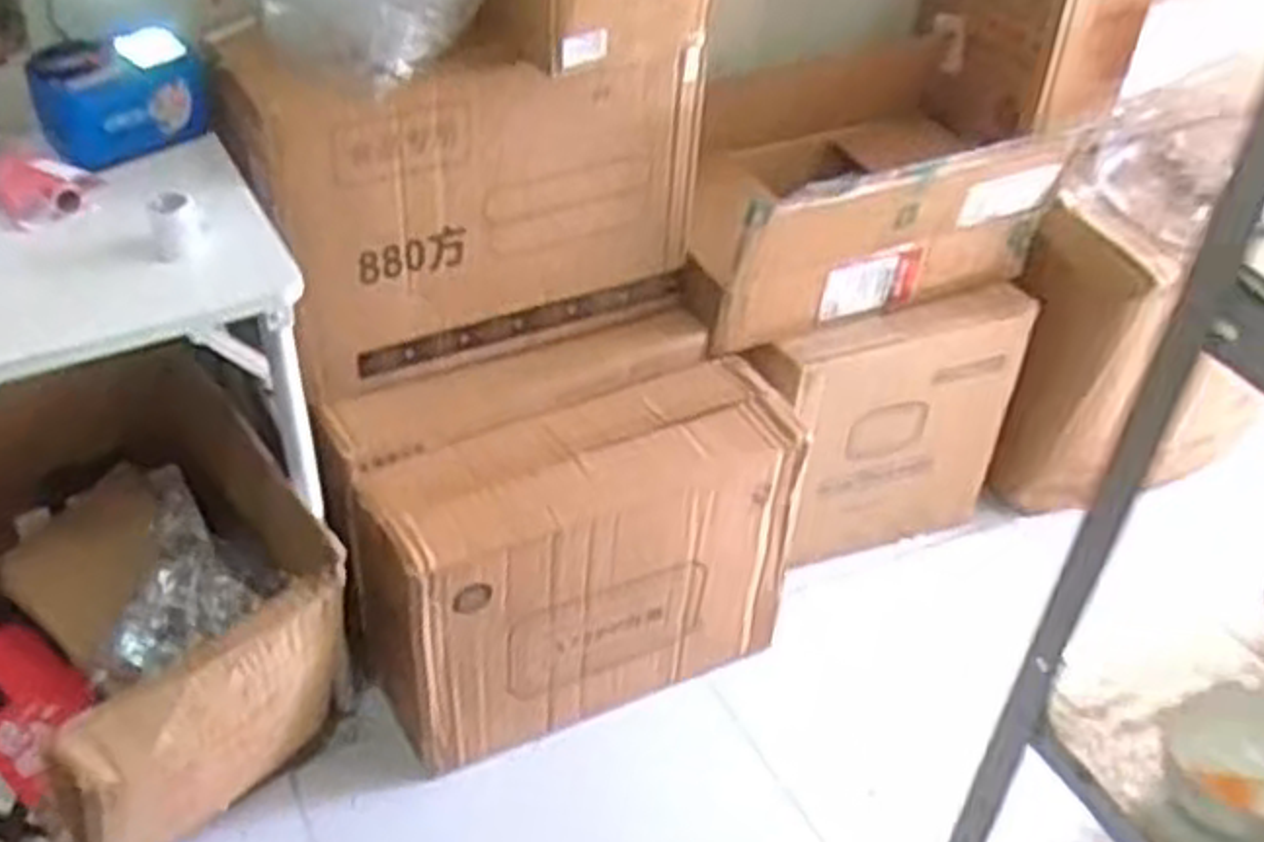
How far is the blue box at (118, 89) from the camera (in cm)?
139.4
